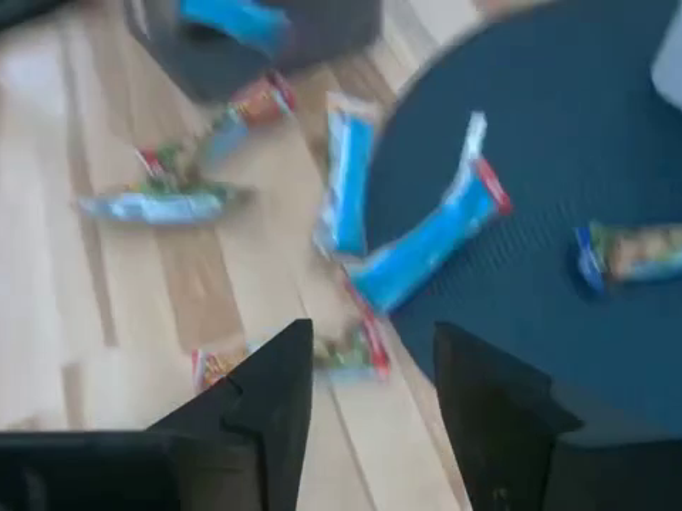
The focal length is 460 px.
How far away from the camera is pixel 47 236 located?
367 millimetres

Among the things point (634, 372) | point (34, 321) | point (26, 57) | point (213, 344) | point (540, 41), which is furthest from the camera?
point (26, 57)

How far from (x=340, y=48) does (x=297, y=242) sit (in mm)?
177

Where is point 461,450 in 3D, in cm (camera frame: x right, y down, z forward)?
(2.3, 3.7, 8.9)

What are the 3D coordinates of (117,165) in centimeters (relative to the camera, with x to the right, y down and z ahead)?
(-18.9, -7.6, 38.4)

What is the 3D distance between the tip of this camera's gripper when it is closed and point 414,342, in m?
0.191

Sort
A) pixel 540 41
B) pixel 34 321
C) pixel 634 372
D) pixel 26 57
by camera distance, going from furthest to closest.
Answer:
pixel 26 57 > pixel 540 41 > pixel 34 321 > pixel 634 372

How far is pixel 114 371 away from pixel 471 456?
296 millimetres

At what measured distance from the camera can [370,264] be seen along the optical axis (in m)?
0.289

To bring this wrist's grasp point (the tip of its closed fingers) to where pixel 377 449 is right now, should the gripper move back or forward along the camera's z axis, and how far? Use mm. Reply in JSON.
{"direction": "forward", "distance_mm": 163}

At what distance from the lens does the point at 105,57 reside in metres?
0.438

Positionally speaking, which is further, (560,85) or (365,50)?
(365,50)

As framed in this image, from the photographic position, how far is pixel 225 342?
0.311 metres

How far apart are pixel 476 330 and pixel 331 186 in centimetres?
13.5

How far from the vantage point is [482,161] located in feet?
1.004

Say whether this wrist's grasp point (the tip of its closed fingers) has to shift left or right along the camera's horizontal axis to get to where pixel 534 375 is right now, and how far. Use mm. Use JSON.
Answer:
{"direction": "right", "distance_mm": 24}

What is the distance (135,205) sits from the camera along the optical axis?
0.337 meters

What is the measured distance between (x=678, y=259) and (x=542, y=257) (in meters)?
0.073

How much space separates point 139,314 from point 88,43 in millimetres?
300

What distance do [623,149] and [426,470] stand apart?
25.2 cm

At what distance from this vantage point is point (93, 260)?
351mm

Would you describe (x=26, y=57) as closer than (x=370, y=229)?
No

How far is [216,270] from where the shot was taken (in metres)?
0.333

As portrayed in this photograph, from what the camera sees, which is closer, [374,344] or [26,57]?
[374,344]

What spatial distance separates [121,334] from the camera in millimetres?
324

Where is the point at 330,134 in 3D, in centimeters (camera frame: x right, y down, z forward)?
(-0.8, -9.4, 35.7)

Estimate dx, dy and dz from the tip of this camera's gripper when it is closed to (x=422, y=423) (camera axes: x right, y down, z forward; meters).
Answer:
(0.040, 0.081, 0.165)
